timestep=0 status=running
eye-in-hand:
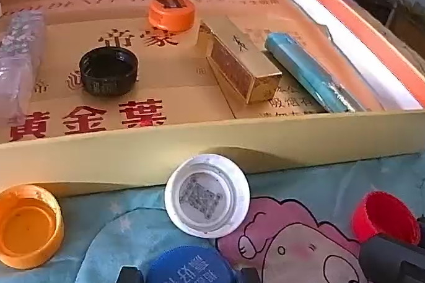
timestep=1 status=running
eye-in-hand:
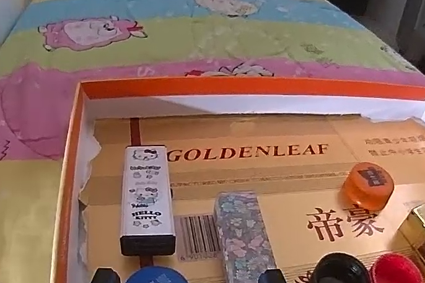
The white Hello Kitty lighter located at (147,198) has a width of 1.0 inches.
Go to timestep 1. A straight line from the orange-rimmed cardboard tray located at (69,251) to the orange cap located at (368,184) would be 6.6 inches long.
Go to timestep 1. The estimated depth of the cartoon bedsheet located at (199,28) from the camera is 16.4 inches.
